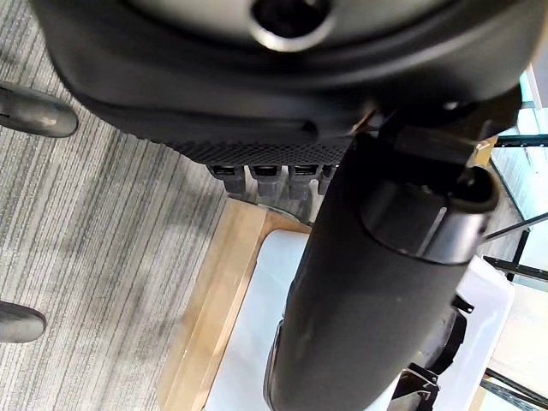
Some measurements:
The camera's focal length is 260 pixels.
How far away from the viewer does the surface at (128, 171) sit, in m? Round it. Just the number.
0.48
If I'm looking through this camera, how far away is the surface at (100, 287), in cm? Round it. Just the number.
50
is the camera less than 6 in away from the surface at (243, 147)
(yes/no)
yes
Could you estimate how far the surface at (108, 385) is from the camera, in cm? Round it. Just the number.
54
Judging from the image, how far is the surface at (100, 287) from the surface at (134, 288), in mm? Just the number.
58
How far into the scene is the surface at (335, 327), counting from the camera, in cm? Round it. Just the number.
7
